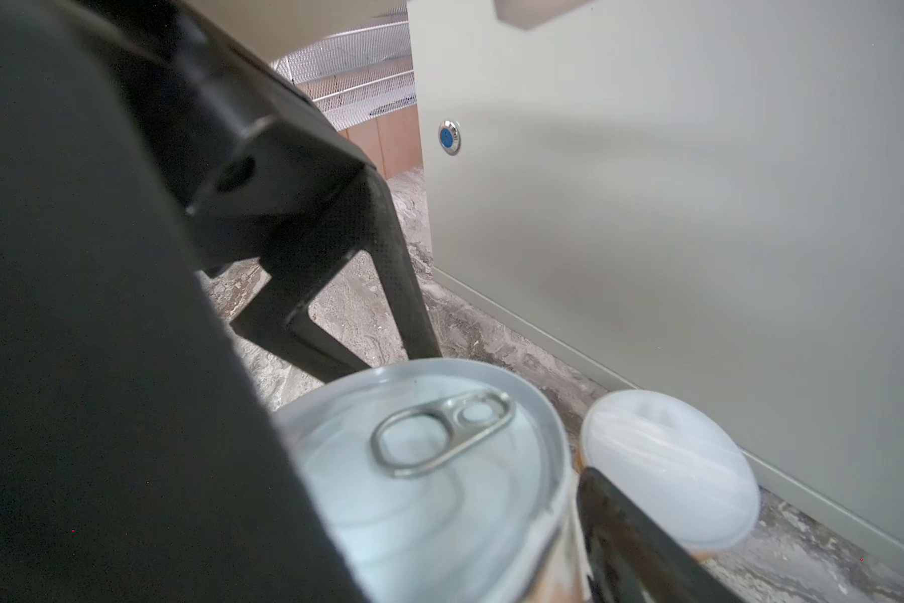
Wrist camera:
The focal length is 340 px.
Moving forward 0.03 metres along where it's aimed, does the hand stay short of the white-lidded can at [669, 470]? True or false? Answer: true
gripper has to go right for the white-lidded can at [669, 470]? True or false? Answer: true
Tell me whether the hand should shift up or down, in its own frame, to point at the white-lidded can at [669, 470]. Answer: down
